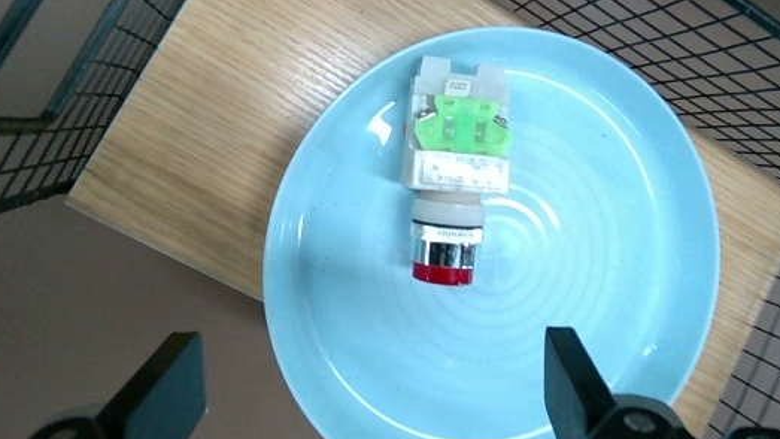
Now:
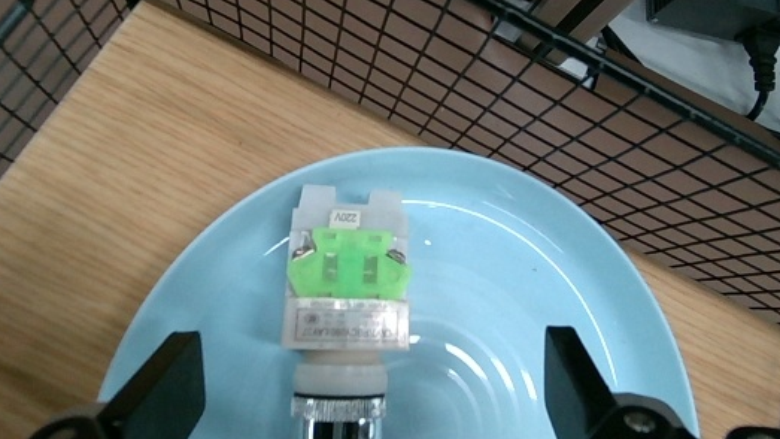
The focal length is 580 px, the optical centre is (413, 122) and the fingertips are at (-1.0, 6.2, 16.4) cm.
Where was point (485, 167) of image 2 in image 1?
[574, 48]
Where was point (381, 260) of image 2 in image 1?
[488, 124]
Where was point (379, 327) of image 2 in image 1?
[486, 177]
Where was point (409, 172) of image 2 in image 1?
[509, 47]
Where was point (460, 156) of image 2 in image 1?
[554, 36]
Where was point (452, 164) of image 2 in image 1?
[546, 43]
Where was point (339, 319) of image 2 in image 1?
[455, 169]
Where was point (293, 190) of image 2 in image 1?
[412, 59]
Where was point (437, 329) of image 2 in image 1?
[521, 178]
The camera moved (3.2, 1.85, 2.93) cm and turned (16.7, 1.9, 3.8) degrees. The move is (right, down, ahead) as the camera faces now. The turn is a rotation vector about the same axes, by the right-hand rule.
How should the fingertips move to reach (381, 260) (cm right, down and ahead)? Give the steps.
Same point in image 1: (488, 124)
Lens distortion: small
With the camera's turn undone = (488, 124) rotated by (-16.7, -1.9, -3.8) degrees = (477, 293)
Parallax in x = 477 - 381 = 96 px
Pixels from centre = 477 - 413 = 64 px
Depth = (focal length * move right - pixels from centre * move ahead) / parallax = (580 * 3.2 - 64 * 2.93) / 96 = (1856 - 187.52) / 96 = 1668.48 / 96 = 17.4 cm
Right of the camera = (x - centre x) * depth / focal length = (381 - 413) * 17.4 / 580 = -1.0 cm
Down from the camera = (y - centre y) * depth / focal length = (260 - 122) * 17.4 / 580 = 4.1 cm
Offset = (right, down, depth) - fingertips = (-1.0, 4.1, 17.4) - (-1.0, 6.2, 16.4) = (0.0, -2.1, 1.0) cm
If I closed now, would that point be between the fingertips? no
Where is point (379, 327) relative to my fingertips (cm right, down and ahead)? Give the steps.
Same point in image 1: (486, 177)
Lens distortion: small
With the camera's turn undone = (486, 177) rotated by (-16.7, -1.9, -3.8) degrees = (481, 352)
Parallax in x = 481 - 379 = 102 px
Pixels from centre = 481 - 413 = 68 px
Depth = (focal length * move right - pixels from centre * move ahead) / parallax = (580 * 3.2 - 68 * 2.93) / 102 = (1856 - 199.24) / 102 = 1656.76 / 102 = 16.2 cm
Right of the camera = (x - centre x) * depth / focal length = (379 - 413) * 16.2 / 580 = -0.9 cm
Down from the camera = (y - centre y) * depth / focal length = (327 - 122) * 16.2 / 580 = 5.7 cm
Offset = (right, down, depth) - fingertips = (-0.9, 5.7, 16.2) - (-1.0, 6.2, 16.4) = (0.1, -0.5, -0.2) cm
If I closed now, would that point be between the fingertips? yes
